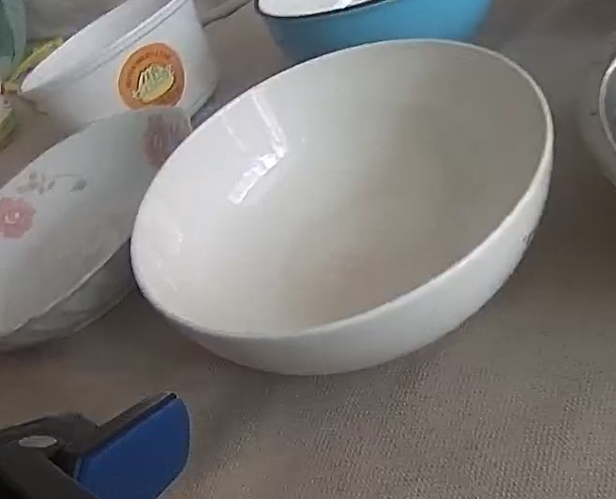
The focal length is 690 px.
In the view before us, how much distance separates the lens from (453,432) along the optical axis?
0.225m

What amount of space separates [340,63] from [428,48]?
4.1cm

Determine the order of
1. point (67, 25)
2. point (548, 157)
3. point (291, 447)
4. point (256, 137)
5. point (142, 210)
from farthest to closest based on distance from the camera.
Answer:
point (67, 25), point (256, 137), point (142, 210), point (291, 447), point (548, 157)

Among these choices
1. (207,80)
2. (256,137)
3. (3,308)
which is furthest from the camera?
(207,80)

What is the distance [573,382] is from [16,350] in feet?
0.940

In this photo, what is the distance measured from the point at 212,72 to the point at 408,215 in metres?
0.236

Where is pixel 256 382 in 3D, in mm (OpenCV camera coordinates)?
(-21, 52, 274)

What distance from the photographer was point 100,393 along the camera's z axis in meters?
0.305

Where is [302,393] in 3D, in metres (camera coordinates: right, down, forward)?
(-0.003, 0.054, 0.260)

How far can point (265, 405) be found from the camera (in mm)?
264

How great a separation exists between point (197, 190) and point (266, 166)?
3.4 cm

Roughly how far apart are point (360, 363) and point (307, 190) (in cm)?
10.7

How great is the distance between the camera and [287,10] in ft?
1.297

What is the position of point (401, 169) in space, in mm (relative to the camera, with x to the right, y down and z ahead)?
(40, -34, 296)

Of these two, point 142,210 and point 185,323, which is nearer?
point 185,323

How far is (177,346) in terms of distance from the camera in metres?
0.307

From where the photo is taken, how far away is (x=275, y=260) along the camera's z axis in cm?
29.2

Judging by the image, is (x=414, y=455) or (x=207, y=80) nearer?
(x=414, y=455)

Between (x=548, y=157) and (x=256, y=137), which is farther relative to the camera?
(x=256, y=137)

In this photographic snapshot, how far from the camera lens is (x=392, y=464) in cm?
22.5

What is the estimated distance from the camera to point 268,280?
0.285 meters

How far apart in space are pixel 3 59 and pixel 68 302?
0.557m

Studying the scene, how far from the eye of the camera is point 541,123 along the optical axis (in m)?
0.223
